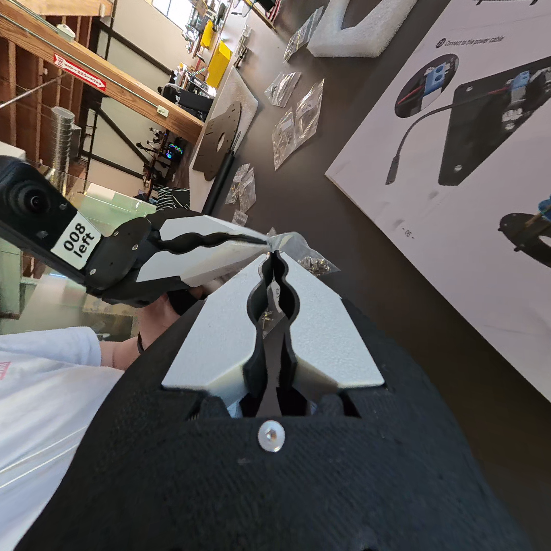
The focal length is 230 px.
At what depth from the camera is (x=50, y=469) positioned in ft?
0.60

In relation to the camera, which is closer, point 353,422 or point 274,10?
point 353,422

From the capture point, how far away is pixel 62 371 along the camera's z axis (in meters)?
0.26

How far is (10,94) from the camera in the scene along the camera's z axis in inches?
152.74

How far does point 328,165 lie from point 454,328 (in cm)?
15.5

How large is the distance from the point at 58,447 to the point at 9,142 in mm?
6714

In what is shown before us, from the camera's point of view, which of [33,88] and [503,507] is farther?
[33,88]

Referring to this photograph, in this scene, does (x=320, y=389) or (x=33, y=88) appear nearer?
(x=320, y=389)

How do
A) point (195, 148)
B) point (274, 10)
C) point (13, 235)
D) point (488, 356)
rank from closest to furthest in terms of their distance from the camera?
point (488, 356) → point (13, 235) → point (274, 10) → point (195, 148)

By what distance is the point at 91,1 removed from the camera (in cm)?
452.4

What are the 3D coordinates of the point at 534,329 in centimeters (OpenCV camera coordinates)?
(8.1, 1.7, 7.2)

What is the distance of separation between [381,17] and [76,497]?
11.24 inches

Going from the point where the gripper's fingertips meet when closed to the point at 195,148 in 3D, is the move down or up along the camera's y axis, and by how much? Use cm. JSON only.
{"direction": "up", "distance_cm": 36.3}

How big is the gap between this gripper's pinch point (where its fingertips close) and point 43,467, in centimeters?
24.7

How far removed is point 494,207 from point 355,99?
0.510 feet

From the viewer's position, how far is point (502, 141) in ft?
0.31

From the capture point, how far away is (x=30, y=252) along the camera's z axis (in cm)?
16.8

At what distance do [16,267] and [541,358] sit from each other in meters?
5.61

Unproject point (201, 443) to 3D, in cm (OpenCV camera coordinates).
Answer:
(-1.6, 3.6, 4.9)

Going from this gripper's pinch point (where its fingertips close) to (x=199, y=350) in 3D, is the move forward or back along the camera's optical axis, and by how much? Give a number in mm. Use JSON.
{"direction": "back", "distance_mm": 79}

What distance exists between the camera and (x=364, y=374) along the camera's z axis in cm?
6.7

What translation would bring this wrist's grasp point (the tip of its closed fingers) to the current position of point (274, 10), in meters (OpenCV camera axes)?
(0.000, -0.436, 0.238)

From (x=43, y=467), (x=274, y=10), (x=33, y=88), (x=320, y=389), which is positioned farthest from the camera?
(x=33, y=88)

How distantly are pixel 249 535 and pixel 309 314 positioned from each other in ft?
0.20

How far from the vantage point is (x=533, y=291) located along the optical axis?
74mm

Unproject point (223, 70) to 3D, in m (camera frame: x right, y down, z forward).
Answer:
(-0.465, -1.838, 2.075)

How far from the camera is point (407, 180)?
5.07 inches
